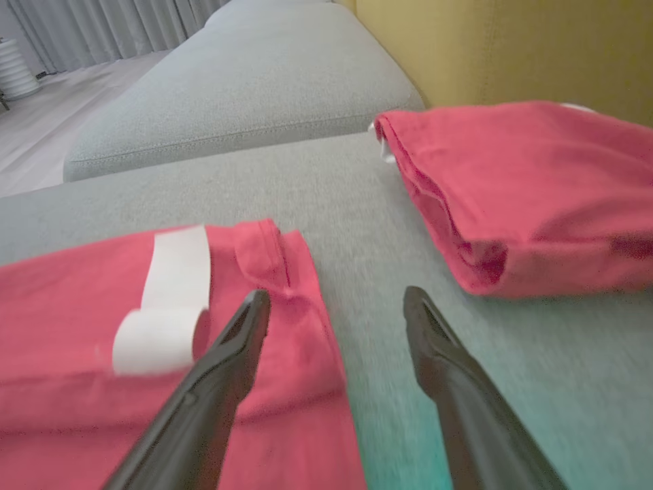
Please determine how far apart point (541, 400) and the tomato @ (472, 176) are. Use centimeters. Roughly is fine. I can't spot any tomato.
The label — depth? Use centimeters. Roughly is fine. 13 centimeters
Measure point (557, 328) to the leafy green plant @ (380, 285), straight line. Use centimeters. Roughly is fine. I'd need a view that shows the leafy green plant, and this one doesn't.
